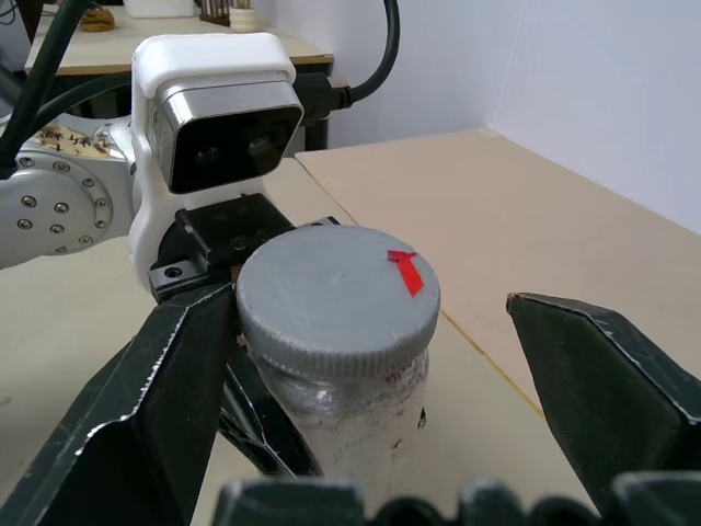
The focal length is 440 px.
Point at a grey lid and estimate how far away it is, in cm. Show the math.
Location: (330, 311)
Endpoints: (238, 302), (439, 302)
Size in pixels = 439 - 238 = 201 px
Real size ≈ 4.3 cm
Distance = focal length · real size / size in pixels = 440 · 4.3 / 201 = 9.4 cm
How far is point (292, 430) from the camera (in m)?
0.110
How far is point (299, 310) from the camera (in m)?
0.089
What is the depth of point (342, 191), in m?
0.579
